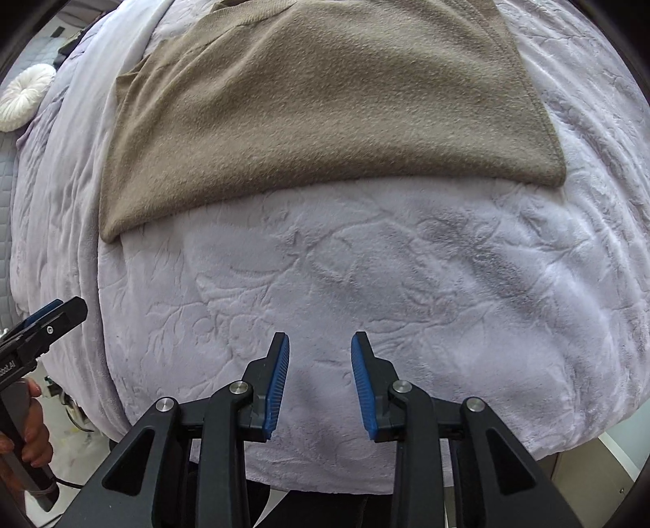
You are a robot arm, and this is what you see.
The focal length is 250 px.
Let me know the depth of the spot at 332,287. Report lengths in meters. Answer in JSON.
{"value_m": 0.131}

Let me know the depth of the spot at 441,78. Report lengths in meters. Answer in JSON.
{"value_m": 0.103}

Let me know the depth of the spot at 293,175. Report lengths in meters. Answer in JSON.
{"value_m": 0.130}

